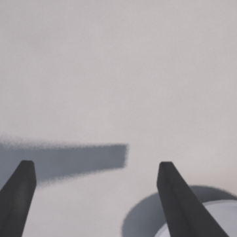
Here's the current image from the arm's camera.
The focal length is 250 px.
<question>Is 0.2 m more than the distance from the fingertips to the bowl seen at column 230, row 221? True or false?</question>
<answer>true</answer>
